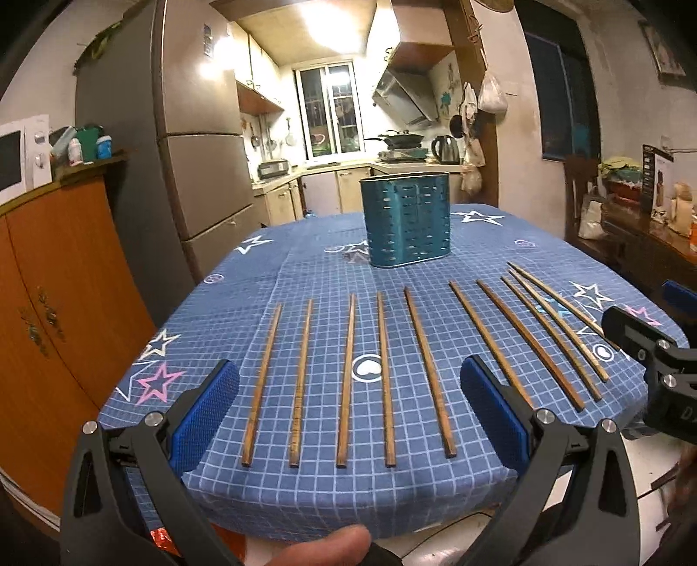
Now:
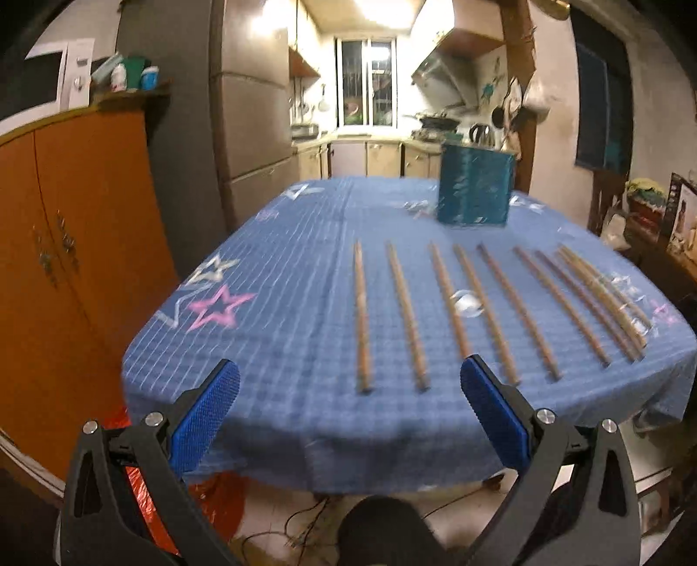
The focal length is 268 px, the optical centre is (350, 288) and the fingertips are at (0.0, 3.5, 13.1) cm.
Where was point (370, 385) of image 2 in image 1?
[248, 461]
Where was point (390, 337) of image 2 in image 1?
[278, 413]
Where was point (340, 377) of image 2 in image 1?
[228, 452]
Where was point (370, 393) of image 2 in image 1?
[248, 468]
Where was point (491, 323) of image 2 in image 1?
[385, 391]
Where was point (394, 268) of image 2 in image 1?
[304, 334]
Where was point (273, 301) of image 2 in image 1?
[197, 377]
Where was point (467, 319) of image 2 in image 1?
[364, 387]
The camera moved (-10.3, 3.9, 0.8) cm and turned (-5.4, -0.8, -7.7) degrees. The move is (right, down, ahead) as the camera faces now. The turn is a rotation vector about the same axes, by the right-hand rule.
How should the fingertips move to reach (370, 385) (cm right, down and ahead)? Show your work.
Match in image 1: (248, 461)
Lens distortion: too large to triangulate
Depth by eye ~ 17.0 cm
Right of the camera ~ 1.4 cm
Down from the camera ~ 6.5 cm
Offset = (right, down, depth) - fingertips = (1.4, 6.5, 17.0) - (0.0, 3.5, 13.1) = (1.4, 3.0, 3.9) cm
Between the fingers? no
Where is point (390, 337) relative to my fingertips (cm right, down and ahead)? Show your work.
Match in image 1: (278, 413)
Lens distortion: too large to triangulate
Depth by eye ~ 20.9 cm
Right of the camera = (x - centre x) * depth / focal length = (390 - 350) * 20.9 / 268 = 3.1 cm
Down from the camera = (y - centre y) * depth / focal length = (337 - 288) * 20.9 / 268 = 3.8 cm
Offset = (right, down, depth) - fingertips = (3.1, 3.8, 20.9) - (0.0, 3.5, 13.1) = (3.1, 0.3, 7.8) cm
Between the fingers? no
